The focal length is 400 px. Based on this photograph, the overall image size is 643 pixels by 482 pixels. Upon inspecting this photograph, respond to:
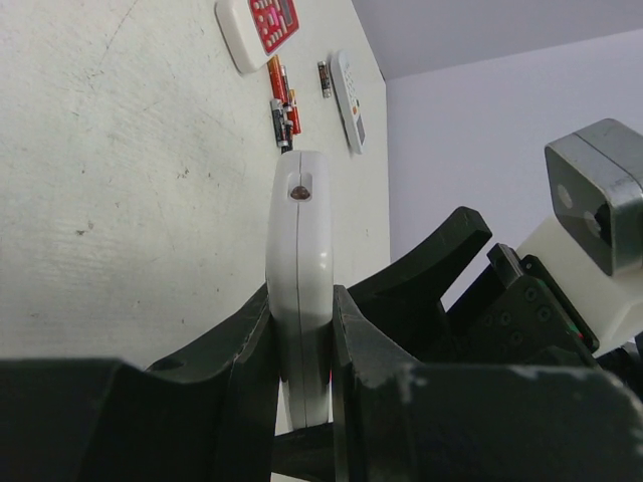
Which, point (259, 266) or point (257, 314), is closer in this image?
point (257, 314)

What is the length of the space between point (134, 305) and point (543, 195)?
0.786 metres

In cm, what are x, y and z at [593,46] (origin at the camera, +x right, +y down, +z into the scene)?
(54.3, -39.4, 77.4)

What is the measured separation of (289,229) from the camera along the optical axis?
0.317ft

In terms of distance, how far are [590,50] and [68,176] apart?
954 millimetres

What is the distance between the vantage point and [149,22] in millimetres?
227

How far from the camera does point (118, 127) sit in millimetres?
203

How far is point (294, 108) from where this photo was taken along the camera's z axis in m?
0.392

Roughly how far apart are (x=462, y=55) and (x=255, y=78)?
26.30 inches

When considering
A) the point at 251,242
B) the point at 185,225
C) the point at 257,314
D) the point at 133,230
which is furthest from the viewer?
the point at 251,242

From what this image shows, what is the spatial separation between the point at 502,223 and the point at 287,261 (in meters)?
0.789

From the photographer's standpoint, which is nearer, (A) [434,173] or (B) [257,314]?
(B) [257,314]

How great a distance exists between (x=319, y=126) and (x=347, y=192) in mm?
118

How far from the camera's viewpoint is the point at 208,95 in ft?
0.906

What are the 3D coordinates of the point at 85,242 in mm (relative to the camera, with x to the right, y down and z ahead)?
(-109, -1, 182)

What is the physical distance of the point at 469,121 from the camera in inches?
33.36

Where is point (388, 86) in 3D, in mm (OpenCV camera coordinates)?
(163, -377, 934)

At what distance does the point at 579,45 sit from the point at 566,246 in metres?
0.855

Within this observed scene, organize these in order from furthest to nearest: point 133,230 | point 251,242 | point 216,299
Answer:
point 251,242, point 216,299, point 133,230

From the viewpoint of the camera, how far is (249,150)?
1.065 ft

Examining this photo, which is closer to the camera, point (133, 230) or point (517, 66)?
point (133, 230)

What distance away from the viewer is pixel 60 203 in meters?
0.172

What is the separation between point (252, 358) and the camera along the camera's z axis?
0.270 feet
